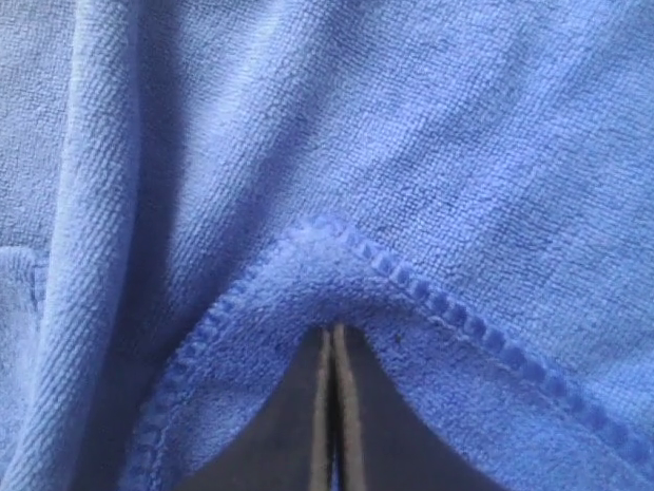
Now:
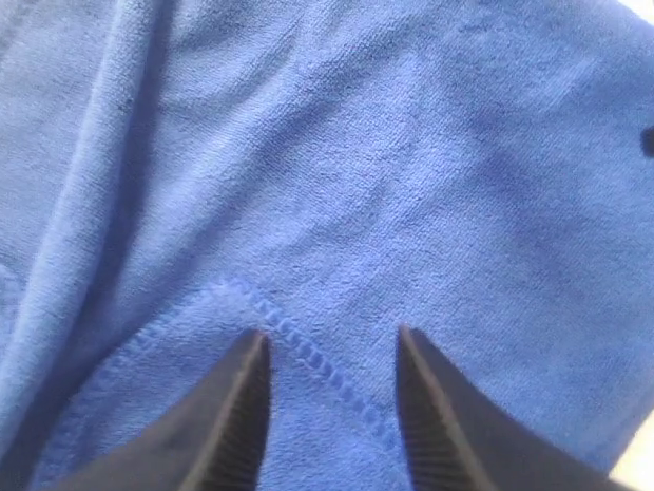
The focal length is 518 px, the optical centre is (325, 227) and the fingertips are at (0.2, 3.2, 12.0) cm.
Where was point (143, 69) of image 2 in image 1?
out of view
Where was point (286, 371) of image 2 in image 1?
[416, 336]
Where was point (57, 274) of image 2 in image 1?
[79, 249]
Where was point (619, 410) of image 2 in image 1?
out of view
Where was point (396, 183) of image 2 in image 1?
[543, 32]
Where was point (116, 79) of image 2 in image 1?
out of view
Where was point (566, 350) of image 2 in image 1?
out of view
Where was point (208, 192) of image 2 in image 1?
[263, 101]
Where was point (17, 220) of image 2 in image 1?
[34, 188]
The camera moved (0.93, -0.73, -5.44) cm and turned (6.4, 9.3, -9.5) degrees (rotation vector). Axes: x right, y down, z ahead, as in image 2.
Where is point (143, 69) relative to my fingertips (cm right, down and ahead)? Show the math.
Same point in image 1: out of view, so can't triangulate
Depth ~ 17.7 cm
Right of the camera = (x - centre x) * depth / focal length = (143 - 325) * 17.7 / 518 = -6.2 cm
Down from the camera = (y - centre y) * depth / focal length = (69 - 227) * 17.7 / 518 = -5.4 cm
From the fingertips = (right, down, depth) - fingertips = (-6.2, -5.4, 17.7) - (0.2, 3.2, 12.0) = (-6.4, -8.6, 5.7) cm
Between the fingers? no
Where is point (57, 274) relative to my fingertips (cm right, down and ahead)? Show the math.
Same point in image 1: (79, 249)
Lens distortion: small
Without the rotation = (79, 249) rotated by (-6.4, -9.3, 9.5) degrees = (-41, 259)
Shift in x = -41 - 57 = -98 px
Pixels from centre = -41 - 325 = -366 px
Depth = (focal length * move right - pixels from centre * move ahead) / shift = (518 * 0.93 - (-366) * (-5.44)) / (-98) = (481.74 - 1991.04) / (-98) = -1509.3 / (-98) = 15.4 cm
Right of the camera = (x - centre x) * depth / focal length = (57 - 325) * 15.4 / 518 = -8.0 cm
Down from the camera = (y - centre y) * depth / focal length = (274 - 227) * 15.4 / 518 = 1.4 cm
From the fingertips = (right, down, depth) - fingertips = (-8.0, 1.4, 15.4) - (0.2, 3.2, 12.0) = (-8.2, -1.8, 3.4) cm
Between the fingers? no
